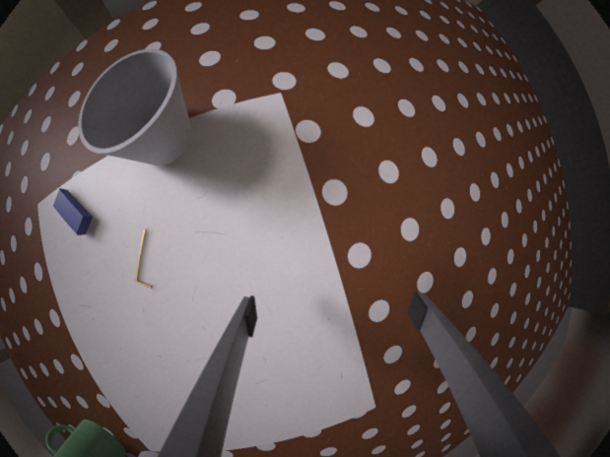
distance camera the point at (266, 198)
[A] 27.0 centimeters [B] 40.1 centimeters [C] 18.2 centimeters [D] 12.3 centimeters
[C] 18.2 centimeters
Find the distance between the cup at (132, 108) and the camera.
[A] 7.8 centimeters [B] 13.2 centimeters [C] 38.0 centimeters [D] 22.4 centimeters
[B] 13.2 centimeters
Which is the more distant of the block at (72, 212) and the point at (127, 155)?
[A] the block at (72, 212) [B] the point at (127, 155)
[A] the block at (72, 212)
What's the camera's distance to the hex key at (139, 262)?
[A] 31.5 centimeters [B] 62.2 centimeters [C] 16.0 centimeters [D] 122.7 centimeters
[C] 16.0 centimeters
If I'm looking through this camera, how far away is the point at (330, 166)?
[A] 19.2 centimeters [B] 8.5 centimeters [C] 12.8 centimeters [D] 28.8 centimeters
[A] 19.2 centimeters
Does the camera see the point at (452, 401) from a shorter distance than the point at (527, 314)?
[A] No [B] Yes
[B] Yes
